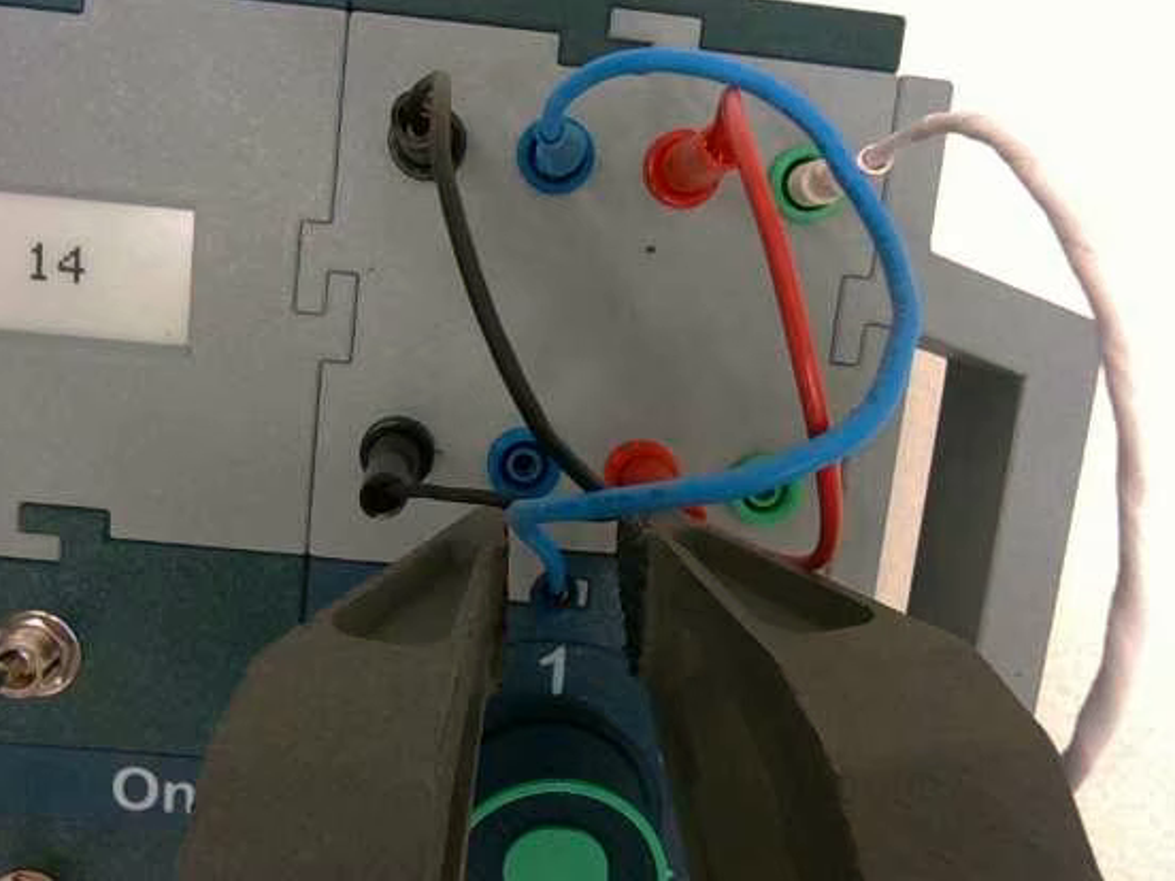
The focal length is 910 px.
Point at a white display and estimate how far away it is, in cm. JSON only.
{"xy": [52, 264], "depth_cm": 16.3}
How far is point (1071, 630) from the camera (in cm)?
20.8
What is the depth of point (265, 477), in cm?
16.9
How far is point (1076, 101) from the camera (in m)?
0.197
